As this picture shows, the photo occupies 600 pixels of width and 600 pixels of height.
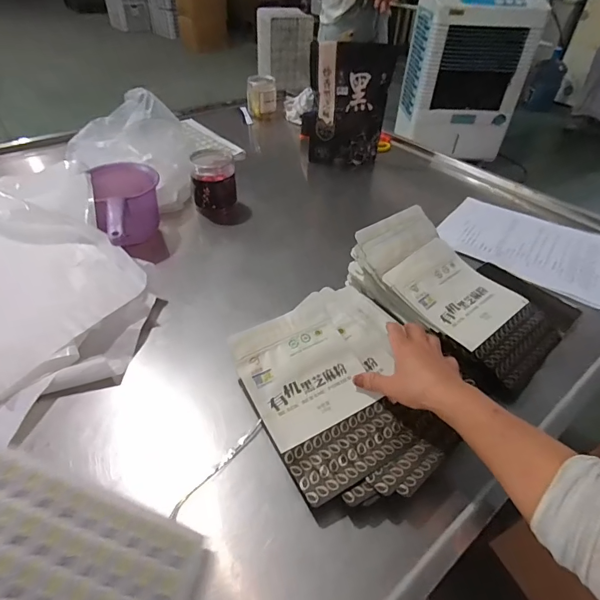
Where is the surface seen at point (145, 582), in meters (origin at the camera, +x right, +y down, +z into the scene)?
(-0.126, 0.231, 0.329)

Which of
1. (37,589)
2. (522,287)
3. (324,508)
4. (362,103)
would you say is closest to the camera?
(37,589)

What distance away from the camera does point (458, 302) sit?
57.0 cm

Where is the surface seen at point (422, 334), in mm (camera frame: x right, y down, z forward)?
(147, 42, 485)

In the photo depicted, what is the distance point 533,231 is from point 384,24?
1.299m

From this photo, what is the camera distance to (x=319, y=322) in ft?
1.726

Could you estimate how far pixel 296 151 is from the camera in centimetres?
132.8

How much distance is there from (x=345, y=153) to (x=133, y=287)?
2.107 ft

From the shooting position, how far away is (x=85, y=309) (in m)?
0.545

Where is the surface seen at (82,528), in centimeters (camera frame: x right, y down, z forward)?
(-18.1, 19.0, 33.5)

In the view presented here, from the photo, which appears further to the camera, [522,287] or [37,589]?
[522,287]

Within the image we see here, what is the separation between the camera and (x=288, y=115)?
4.042 feet

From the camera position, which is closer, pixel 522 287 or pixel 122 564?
pixel 122 564

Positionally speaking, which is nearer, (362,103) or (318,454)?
(318,454)

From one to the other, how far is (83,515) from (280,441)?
0.619ft

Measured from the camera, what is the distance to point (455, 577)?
2.522 ft

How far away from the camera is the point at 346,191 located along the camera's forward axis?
1031mm

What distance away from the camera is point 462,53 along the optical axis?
7.862 feet

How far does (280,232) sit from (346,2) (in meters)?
1.325

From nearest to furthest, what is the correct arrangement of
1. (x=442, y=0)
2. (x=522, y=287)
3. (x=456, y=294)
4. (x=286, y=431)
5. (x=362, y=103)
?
(x=286, y=431), (x=456, y=294), (x=522, y=287), (x=362, y=103), (x=442, y=0)

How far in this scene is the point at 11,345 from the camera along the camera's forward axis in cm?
51.0

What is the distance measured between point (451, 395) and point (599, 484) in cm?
12.4

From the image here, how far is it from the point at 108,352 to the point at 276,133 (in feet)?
3.297
